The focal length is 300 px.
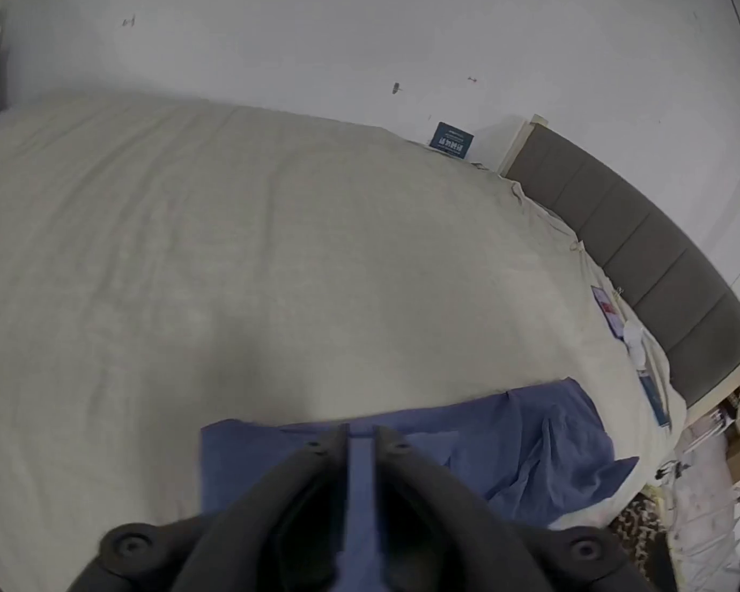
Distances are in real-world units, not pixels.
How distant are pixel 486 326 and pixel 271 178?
0.410 metres

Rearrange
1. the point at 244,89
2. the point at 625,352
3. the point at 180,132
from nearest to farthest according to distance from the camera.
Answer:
the point at 180,132, the point at 625,352, the point at 244,89

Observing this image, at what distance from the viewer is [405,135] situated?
1071 millimetres

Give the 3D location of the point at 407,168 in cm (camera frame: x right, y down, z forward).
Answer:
(9.8, -33.1, 74.3)

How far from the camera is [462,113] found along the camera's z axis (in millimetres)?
1039

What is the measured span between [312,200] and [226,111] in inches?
20.34

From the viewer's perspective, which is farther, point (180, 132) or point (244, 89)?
point (244, 89)

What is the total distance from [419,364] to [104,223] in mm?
412

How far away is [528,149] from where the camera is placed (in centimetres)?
104.8

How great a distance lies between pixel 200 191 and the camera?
14.69 inches

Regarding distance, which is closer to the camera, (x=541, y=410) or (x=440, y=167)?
(x=541, y=410)

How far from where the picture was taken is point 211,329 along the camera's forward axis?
0.823 ft

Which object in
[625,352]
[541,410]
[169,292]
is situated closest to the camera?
[169,292]

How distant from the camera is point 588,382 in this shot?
0.420 metres

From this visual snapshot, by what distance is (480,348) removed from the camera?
1.226ft

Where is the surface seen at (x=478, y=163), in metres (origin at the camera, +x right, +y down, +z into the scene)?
(0.464, -0.562, 1.165)

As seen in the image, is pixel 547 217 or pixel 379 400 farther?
pixel 547 217

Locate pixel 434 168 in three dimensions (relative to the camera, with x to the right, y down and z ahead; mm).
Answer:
(192, -381, 843)

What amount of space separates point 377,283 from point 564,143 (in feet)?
3.373

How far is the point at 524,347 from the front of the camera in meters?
0.410

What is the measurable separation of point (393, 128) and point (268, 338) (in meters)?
1.041

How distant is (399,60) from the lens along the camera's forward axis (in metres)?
0.847

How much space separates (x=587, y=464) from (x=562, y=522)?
0.072 m
